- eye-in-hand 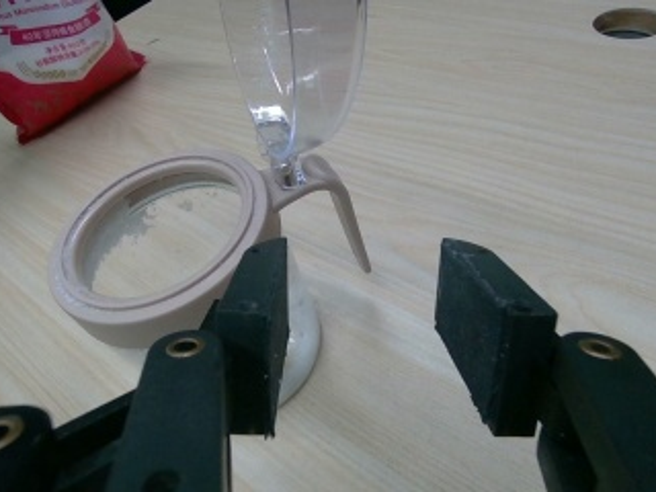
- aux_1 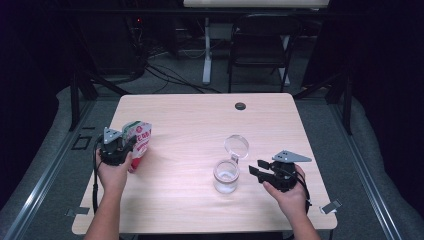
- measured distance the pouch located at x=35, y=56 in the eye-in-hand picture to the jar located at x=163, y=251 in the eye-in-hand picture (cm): 30
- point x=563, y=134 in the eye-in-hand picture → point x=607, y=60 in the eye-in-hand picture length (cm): 9
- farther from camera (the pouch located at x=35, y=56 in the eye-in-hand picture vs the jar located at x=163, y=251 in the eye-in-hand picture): pouch
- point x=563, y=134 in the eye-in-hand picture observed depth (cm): 28
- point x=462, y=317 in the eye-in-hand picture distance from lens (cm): 9
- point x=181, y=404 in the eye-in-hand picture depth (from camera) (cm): 6
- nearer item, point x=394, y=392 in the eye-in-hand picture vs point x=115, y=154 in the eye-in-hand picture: point x=394, y=392 in the eye-in-hand picture
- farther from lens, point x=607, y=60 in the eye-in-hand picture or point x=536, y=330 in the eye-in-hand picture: point x=607, y=60 in the eye-in-hand picture
